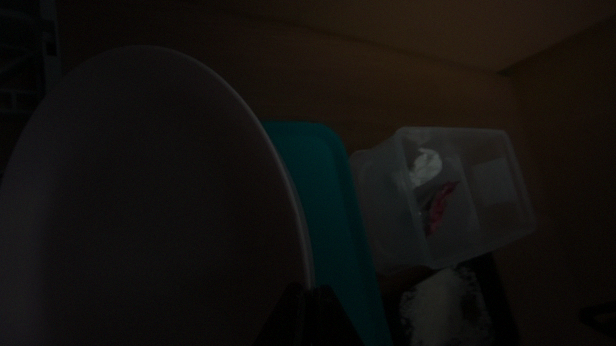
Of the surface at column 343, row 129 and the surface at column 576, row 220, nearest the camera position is the surface at column 343, row 129.
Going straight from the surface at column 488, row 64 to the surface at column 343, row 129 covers fifty-four centimetres.
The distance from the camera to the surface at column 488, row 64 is eighty-five centimetres.
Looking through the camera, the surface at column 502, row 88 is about ninety-two centimetres away.
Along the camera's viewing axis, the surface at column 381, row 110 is sixty centimetres out.
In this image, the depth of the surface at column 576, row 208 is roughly eighty-six centimetres.
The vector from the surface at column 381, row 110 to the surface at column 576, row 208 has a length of sixty-five centimetres.
